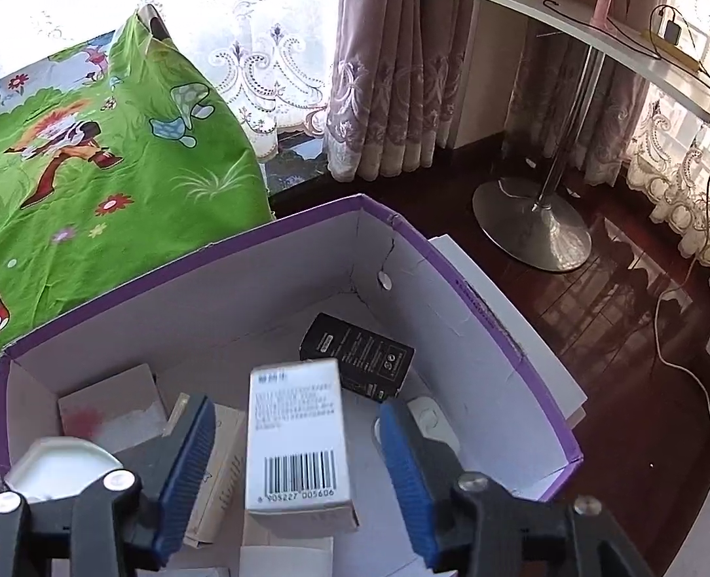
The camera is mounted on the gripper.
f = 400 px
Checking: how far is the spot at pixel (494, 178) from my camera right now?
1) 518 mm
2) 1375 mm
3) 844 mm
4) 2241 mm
2) 1375 mm
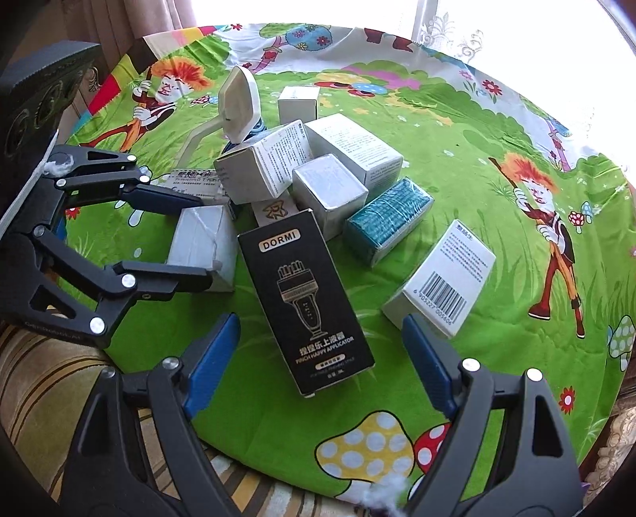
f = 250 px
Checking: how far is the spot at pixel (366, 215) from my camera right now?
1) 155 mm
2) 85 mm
1) 155 mm
